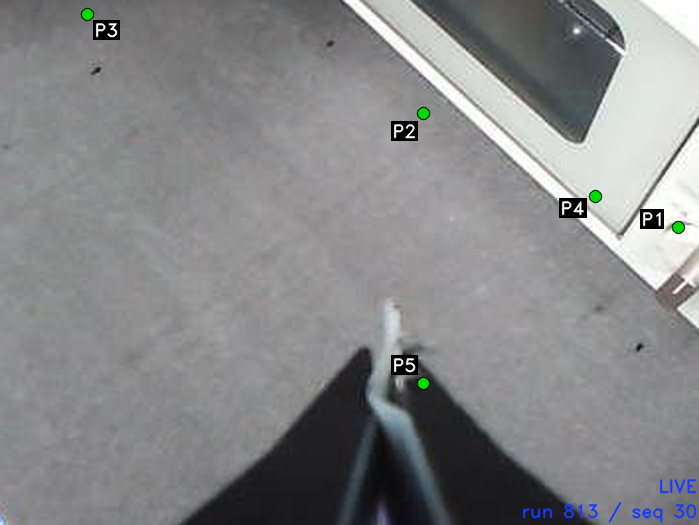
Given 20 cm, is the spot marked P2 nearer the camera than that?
No.

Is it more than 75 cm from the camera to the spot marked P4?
No.

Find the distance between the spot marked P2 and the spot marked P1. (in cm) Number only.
16.0

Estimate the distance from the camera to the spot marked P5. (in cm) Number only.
11.7

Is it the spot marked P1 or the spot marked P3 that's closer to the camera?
spot marked P1

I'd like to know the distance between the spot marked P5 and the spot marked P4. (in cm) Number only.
27.5

